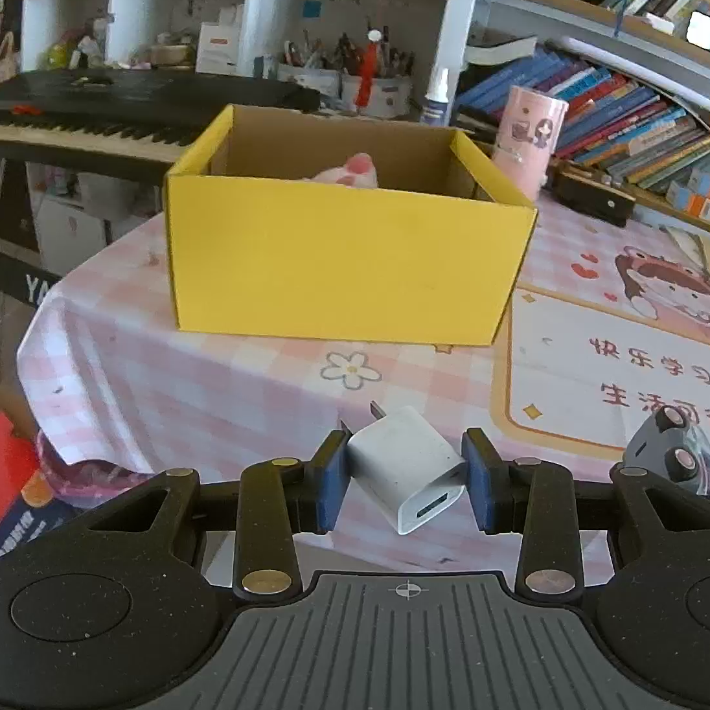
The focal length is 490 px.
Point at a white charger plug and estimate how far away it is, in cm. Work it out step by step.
Pixel: (402, 463)
Endpoints: (371, 424), (442, 510)
Size in the image = √((442 − 371)² + (510 − 424)²) = 112 px
True size ≈ 3.4 cm
Depth = focal length × true size ÷ size in the image = 490 × 3.4 ÷ 112 = 14.9 cm
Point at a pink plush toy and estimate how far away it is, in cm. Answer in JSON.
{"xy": [359, 170], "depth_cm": 41.8}
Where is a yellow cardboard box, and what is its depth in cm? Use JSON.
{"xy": [420, 258], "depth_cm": 31.3}
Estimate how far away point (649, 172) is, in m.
0.79
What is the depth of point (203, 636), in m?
0.04
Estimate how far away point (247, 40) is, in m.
0.80
